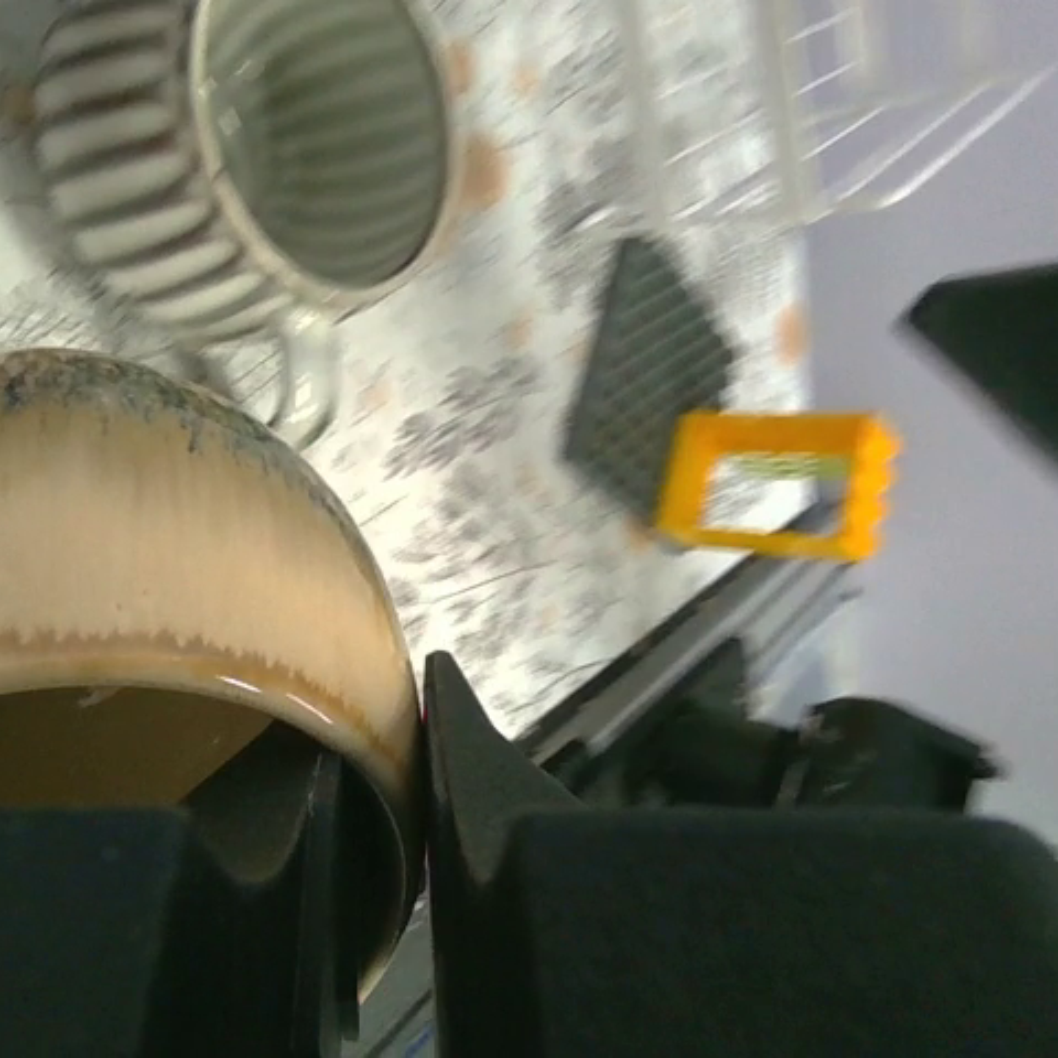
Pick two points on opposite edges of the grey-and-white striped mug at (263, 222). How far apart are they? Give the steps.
Actual span ≈ 9.7 cm
Edge pixels: (60, 222), (450, 222)
Apparent span = 450 - 60 = 390 px
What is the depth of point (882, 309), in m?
0.68
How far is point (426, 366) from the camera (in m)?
0.36
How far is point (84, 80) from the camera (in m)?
0.21
